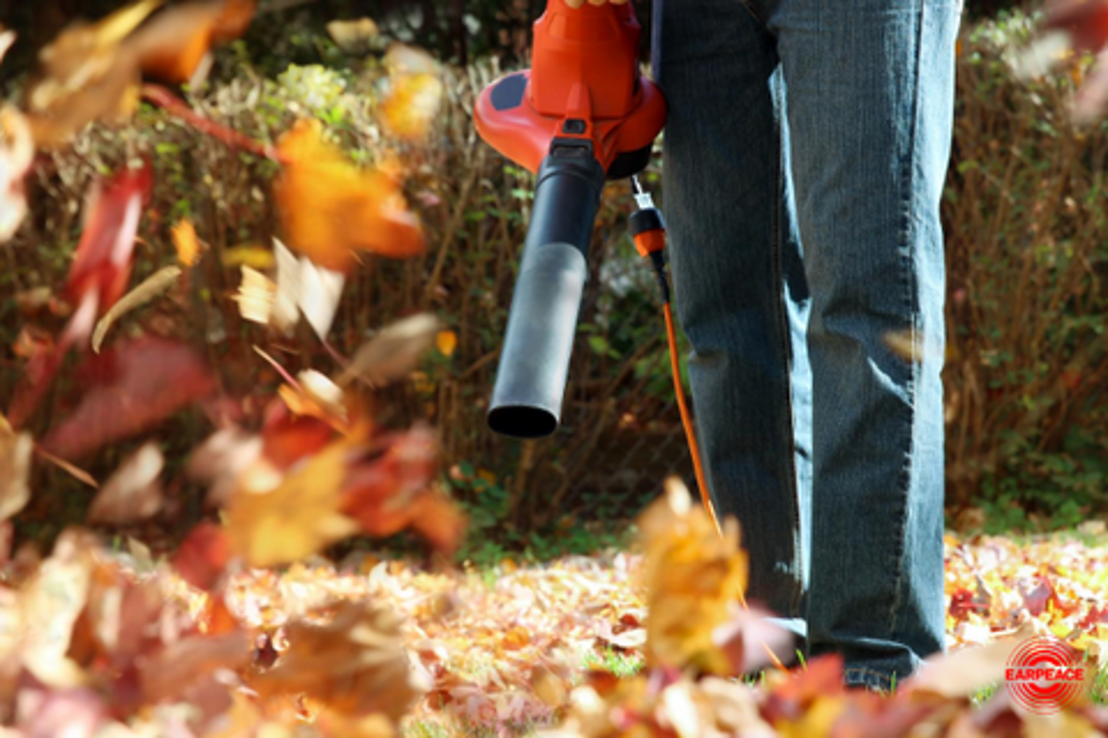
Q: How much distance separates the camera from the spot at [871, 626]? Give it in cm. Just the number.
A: 172.0
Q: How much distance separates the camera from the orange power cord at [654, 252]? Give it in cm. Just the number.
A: 208.1
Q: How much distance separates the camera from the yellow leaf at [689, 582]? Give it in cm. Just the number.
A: 114.4
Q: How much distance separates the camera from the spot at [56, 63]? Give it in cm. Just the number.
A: 114.7
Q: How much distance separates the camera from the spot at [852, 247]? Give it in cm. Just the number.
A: 174.1
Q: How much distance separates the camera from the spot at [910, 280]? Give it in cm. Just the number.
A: 173.0
